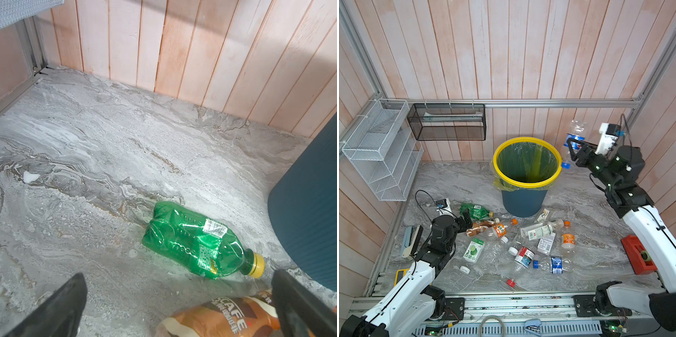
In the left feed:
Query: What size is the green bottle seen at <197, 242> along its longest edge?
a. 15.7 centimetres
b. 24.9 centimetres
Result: a.
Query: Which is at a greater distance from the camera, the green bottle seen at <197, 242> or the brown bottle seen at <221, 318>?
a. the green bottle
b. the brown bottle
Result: a.
